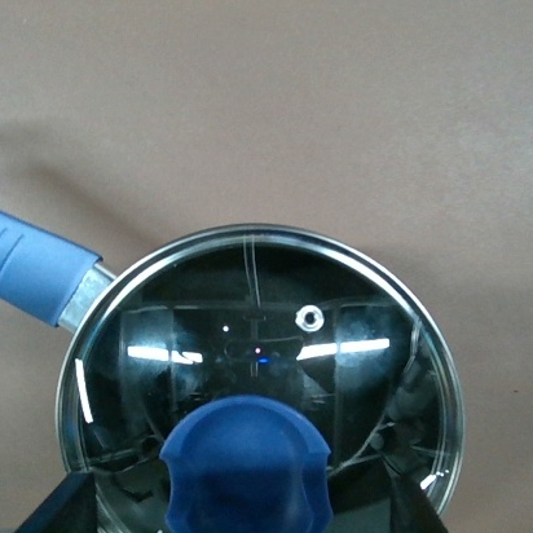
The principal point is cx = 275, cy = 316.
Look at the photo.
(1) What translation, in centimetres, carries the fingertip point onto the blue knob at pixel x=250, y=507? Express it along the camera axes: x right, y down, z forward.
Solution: (0.1, 0.5, 1.0)
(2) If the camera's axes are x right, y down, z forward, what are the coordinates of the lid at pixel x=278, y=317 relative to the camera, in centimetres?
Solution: (0.1, 0.1, 19.8)
